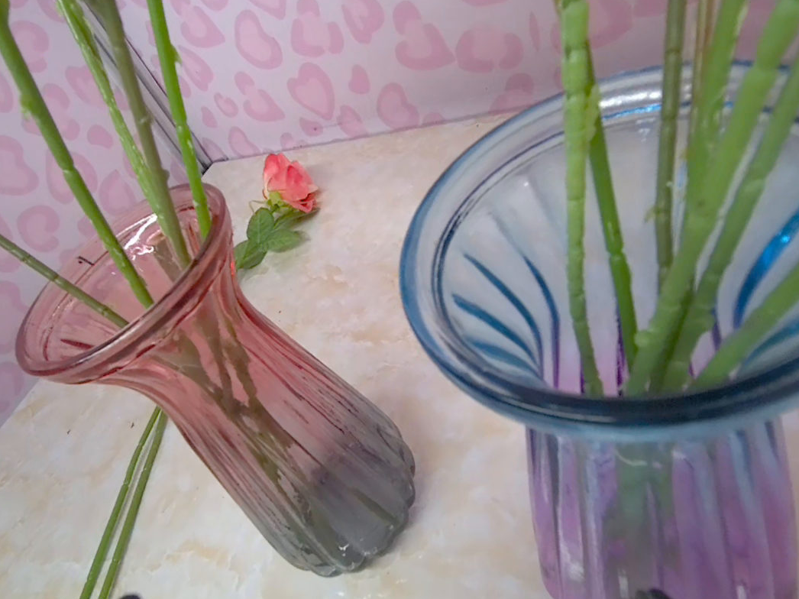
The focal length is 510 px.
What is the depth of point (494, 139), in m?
0.142
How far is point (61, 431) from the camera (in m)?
0.553
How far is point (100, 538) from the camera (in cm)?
43.2
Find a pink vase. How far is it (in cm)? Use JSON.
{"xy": [301, 449], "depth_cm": 25.9}
